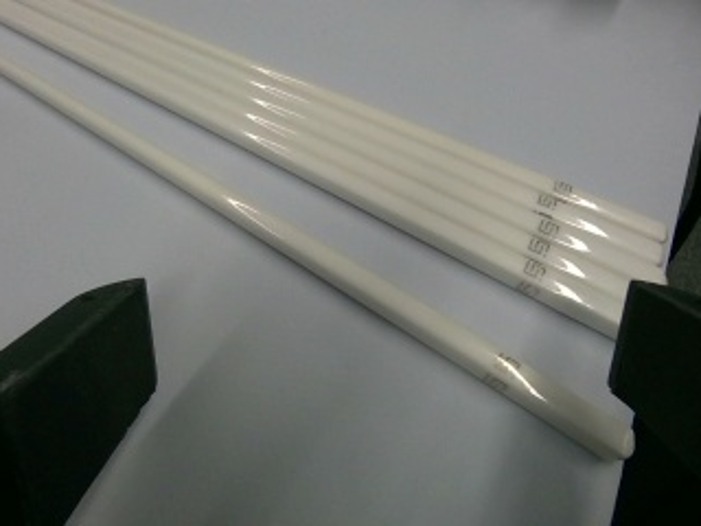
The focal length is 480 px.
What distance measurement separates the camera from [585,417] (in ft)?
0.354

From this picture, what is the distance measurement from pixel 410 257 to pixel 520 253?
0.028 metres

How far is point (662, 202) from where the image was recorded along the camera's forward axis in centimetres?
14.5

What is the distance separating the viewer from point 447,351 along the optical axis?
0.376ft

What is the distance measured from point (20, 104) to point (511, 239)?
0.490 feet

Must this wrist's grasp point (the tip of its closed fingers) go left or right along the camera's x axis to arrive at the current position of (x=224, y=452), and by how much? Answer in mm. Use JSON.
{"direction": "left", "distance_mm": 33}

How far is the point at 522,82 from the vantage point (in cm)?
16.8

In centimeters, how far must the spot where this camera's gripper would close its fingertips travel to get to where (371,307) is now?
0.6

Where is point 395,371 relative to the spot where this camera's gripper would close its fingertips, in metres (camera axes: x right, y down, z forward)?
(0.003, 0.018, -0.003)

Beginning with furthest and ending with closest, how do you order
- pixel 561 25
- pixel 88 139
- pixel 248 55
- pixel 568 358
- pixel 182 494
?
pixel 561 25
pixel 248 55
pixel 88 139
pixel 568 358
pixel 182 494

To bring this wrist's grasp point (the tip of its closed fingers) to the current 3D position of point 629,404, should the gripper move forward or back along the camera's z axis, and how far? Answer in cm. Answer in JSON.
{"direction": "back", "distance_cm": 3.2}

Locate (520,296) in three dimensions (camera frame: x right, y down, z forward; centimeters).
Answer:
(4.4, 0.9, 12.4)

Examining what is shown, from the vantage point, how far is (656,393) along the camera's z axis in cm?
7.7

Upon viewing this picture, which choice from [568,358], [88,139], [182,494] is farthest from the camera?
[88,139]

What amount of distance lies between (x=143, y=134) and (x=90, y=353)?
3.65 inches

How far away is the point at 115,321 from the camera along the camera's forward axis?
0.072 m

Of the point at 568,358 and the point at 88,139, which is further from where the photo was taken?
the point at 88,139

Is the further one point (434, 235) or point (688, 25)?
point (688, 25)

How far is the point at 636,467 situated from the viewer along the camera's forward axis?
0.097m

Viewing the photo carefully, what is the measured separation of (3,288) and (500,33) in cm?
18.3

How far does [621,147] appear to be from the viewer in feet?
0.510

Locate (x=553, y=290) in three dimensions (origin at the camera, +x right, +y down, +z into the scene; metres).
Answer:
(0.051, 0.007, 0.120)

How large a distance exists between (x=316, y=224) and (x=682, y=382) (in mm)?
87

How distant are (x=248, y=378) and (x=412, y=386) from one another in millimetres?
37

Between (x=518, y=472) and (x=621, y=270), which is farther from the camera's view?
(x=621, y=270)

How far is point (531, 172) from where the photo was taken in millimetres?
138

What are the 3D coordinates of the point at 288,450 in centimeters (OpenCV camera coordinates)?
(-1.3, 4.0, 10.0)
